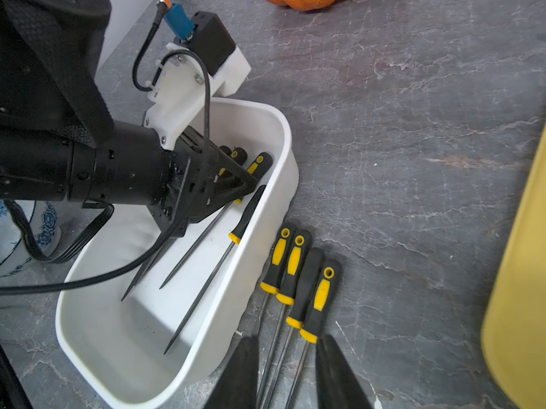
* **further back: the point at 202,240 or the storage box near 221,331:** The point at 202,240
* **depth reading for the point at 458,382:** 16.3 cm
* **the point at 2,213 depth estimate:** 38.3 cm
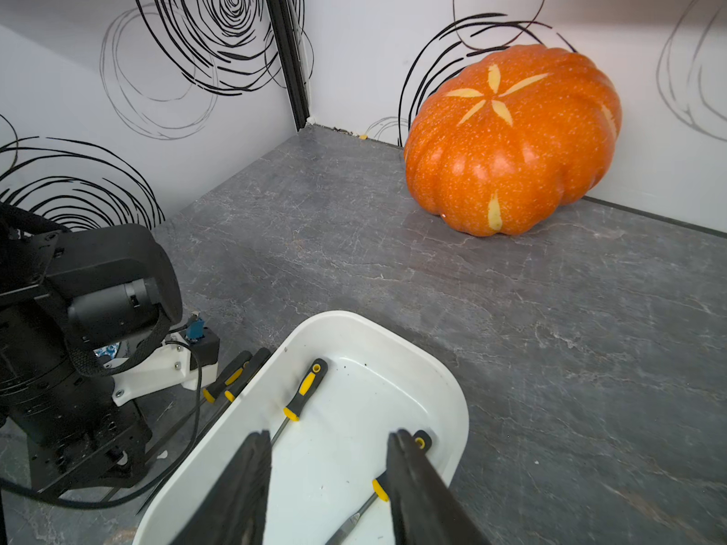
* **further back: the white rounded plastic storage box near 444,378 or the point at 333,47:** The point at 333,47
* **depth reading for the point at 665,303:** 35.4 cm
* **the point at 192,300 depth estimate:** 40.6 cm
